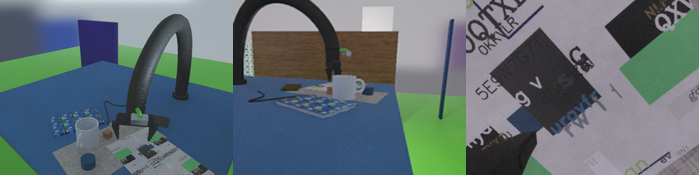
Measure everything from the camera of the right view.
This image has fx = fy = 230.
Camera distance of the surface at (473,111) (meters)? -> 0.166 m
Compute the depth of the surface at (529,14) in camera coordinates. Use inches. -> 5.7 in
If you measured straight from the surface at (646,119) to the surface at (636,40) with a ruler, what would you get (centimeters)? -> 5.6 cm
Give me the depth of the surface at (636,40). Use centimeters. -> 14.4 cm
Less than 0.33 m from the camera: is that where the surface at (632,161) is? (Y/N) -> Y
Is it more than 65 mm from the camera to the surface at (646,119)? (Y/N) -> Y
